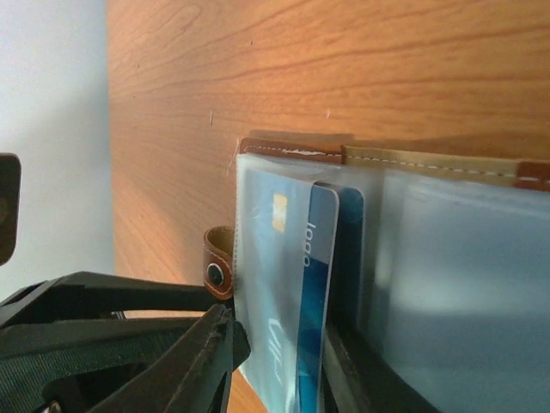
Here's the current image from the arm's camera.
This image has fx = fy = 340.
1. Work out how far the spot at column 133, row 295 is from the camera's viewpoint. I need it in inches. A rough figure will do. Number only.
6
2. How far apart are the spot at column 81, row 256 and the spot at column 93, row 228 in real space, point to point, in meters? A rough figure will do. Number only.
0.05
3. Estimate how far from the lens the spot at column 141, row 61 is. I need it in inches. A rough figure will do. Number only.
11
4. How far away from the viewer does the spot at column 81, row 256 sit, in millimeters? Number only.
542
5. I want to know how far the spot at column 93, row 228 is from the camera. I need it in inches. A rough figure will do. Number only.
21
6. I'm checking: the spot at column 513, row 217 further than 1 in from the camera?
yep
